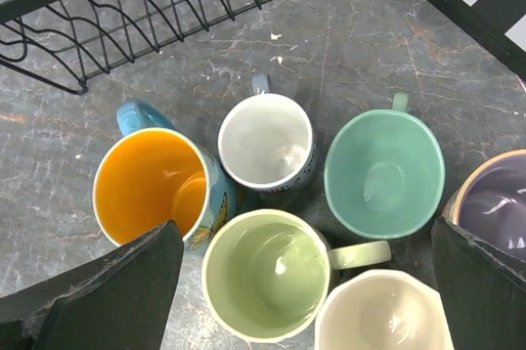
Which way does the white cup seen at (x=265, y=133) slide in the picture if it's pulled away from the green cup seen at (x=386, y=160), right or left?
=> left
To shift the view from the white cup seen at (x=265, y=133) toward the green cup seen at (x=386, y=160), should the camera pan right or left?
=> right
